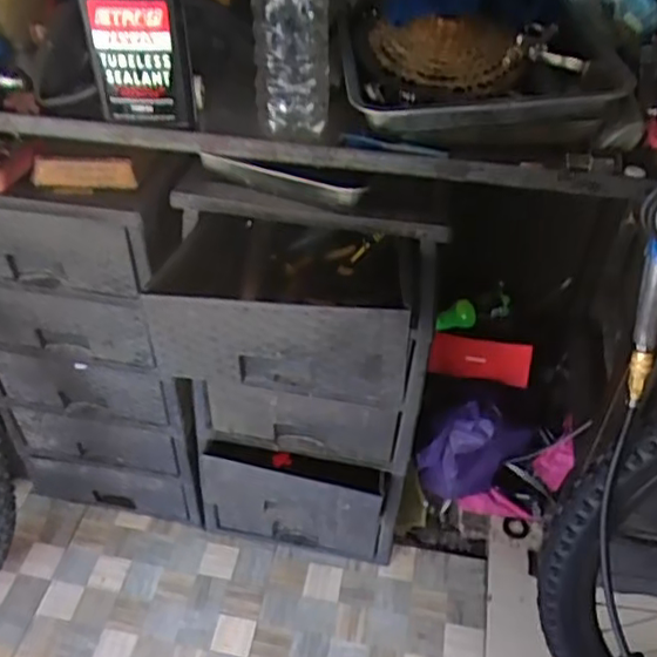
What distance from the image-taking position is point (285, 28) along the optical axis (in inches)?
29.58

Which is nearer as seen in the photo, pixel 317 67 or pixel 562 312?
pixel 317 67

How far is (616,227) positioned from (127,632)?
109.5 centimetres

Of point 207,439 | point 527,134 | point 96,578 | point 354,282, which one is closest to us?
point 527,134

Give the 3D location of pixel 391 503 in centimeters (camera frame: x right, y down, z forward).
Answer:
(10.8, 30.3, 124.2)

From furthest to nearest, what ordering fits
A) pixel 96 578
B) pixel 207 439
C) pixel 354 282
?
pixel 96 578 > pixel 207 439 > pixel 354 282

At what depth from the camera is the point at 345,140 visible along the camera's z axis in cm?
81.9

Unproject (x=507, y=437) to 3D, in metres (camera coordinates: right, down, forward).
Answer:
(0.309, 0.187, 1.246)

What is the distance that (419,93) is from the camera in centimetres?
76.8

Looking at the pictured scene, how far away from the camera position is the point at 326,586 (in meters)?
1.359

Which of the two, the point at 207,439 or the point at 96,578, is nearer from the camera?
the point at 207,439

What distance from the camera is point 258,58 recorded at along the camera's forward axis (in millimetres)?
754

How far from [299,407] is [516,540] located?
0.560 meters

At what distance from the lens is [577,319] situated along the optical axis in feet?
4.604

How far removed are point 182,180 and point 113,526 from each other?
802mm

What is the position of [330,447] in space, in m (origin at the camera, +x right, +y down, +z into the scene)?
(0.003, 0.194, 1.169)

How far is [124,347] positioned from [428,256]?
48.6cm

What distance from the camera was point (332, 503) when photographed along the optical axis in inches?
46.32

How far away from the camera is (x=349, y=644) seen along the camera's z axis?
125.7 cm

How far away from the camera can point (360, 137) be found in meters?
0.802

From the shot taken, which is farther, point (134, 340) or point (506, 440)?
point (506, 440)

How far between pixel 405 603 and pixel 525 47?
96.1 cm

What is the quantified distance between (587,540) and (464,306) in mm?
516
